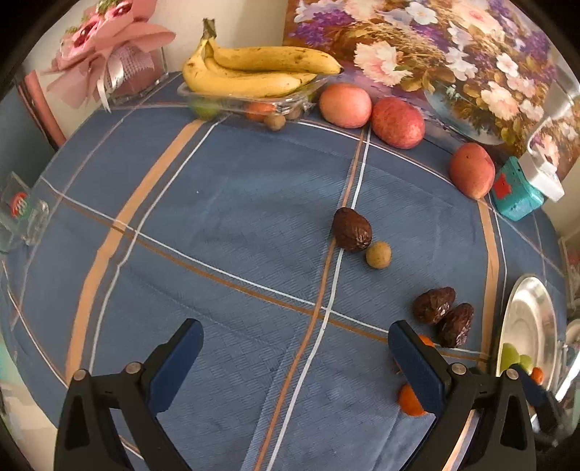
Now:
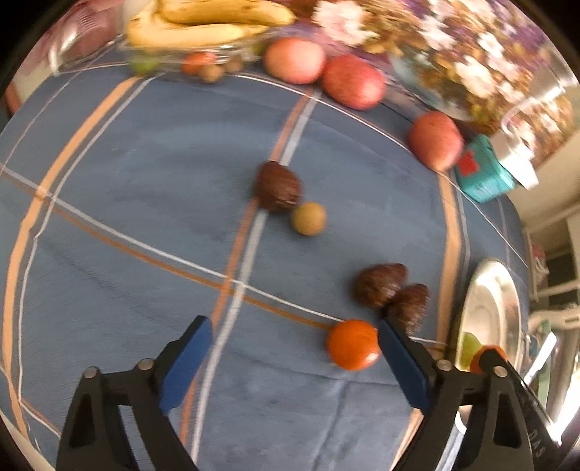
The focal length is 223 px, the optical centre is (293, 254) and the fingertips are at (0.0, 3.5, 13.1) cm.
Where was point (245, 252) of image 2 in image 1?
[331, 285]
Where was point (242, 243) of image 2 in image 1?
[327, 277]
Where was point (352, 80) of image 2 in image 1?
[397, 124]
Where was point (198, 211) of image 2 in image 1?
[287, 251]
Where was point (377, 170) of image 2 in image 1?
[426, 205]
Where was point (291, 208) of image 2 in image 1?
[365, 248]
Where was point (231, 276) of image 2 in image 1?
[320, 304]
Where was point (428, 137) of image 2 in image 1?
[465, 169]
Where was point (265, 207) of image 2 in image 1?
[342, 247]
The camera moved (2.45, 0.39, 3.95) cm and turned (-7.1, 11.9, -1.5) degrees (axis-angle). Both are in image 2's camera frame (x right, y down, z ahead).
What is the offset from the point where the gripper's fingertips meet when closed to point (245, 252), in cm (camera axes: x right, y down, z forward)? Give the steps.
Match in image 1: (331, 285)
Lens distortion: small
Without the rotation = (331, 285) rotated by (7.1, -11.9, 1.5) degrees = (284, 257)
Shift in x = 284 - 245 = 39 px
Pixels from centre = 284 - 293 = -9 px
Depth = (focal length · move right - pixels from centre · move ahead) / shift = (223 · 2.45 - (-9) · 3.95) / 39 = (546.35 - (-35.55)) / 39 = 581.9 / 39 = 14.9 cm
Right of the camera = (x - centre x) · depth / focal length = (245 - 293) · 14.9 / 223 = -3.2 cm
Down from the camera = (y - centre y) · depth / focal length = (252 - 254) · 14.9 / 223 = -0.1 cm
Offset = (right, down, depth) - fingertips = (-3.2, -0.1, 14.9) - (0.0, 3.5, 13.1) = (-3.2, -3.6, 1.8) cm
If I closed now, would that point be between the fingertips? no
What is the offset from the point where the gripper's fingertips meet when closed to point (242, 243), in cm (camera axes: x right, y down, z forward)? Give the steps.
Match in image 1: (327, 277)
Lens distortion: small
Without the rotation = (327, 277) rotated by (7.1, -11.9, 1.5) degrees = (280, 249)
Shift in x = 280 - 242 = 38 px
Pixels from centre = 280 - 293 = -13 px
Depth = (focal length · move right - pixels from centre · move ahead) / shift = (223 · 2.45 - (-13) · 3.95) / 38 = (546.35 - (-51.35)) / 38 = 597.7 / 38 = 15.7 cm
Right of the camera = (x - centre x) · depth / focal length = (242 - 293) · 15.7 / 223 = -3.6 cm
Down from the camera = (y - centre y) · depth / focal length = (243 - 254) · 15.7 / 223 = -0.8 cm
Offset = (right, down, depth) - fingertips = (-3.6, -0.8, 15.7) - (0.0, 3.5, 13.1) = (-3.6, -4.3, 2.6) cm
If I closed now, would that point be between the fingertips? no
